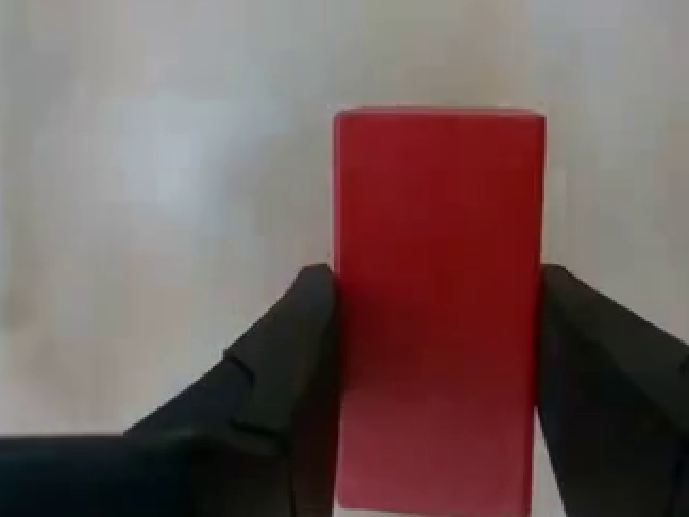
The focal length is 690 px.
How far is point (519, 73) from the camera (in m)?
0.182
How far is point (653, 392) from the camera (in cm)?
6.6
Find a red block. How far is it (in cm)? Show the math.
Location: (434, 167)
Opposite edges: (439, 109), (439, 515)
Size in the image = 515 - 109 = 406 px
True size ≈ 5.9 cm
Depth = focal length · true size / size in the image = 690 · 5.9 / 406 = 10.0 cm
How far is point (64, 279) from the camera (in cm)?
17.5
